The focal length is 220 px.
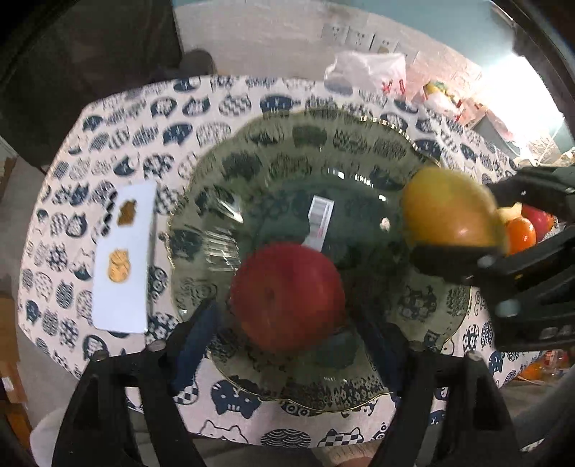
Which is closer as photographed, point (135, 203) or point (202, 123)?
point (135, 203)

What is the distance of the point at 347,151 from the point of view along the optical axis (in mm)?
210

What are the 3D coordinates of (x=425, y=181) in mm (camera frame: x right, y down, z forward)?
(79, -35, 103)

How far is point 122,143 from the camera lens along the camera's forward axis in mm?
214

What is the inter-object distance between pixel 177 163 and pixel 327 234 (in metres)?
0.183

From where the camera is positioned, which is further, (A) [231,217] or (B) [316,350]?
(A) [231,217]

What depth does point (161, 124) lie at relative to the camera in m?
0.223

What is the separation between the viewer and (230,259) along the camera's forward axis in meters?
0.191

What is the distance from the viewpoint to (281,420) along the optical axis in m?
0.134

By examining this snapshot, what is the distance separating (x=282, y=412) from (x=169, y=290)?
144mm

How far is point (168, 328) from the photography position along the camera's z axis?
0.163 meters

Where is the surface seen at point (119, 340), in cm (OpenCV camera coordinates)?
(-15.9, 9.3, 14.9)

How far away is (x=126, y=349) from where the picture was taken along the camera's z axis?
147 millimetres

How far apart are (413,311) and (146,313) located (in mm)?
243

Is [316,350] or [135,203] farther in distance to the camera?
[135,203]

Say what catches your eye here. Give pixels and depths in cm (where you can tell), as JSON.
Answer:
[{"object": "pear", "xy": [449, 208], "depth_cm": 8.9}, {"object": "red apple", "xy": [288, 298]}, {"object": "white phone", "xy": [122, 262], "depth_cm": 17.2}, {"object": "green glass plate", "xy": [323, 119]}]

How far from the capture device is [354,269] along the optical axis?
0.193 m

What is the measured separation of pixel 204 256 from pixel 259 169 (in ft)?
0.333
